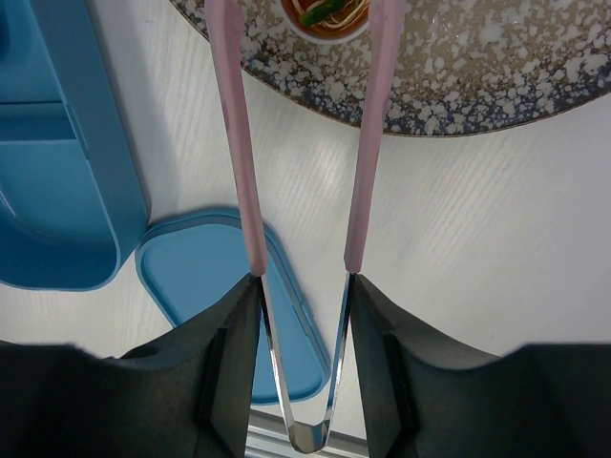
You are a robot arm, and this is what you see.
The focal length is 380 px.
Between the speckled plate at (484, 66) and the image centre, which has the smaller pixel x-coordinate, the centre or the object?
The centre.
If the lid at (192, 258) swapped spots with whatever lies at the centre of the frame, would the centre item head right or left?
Left.
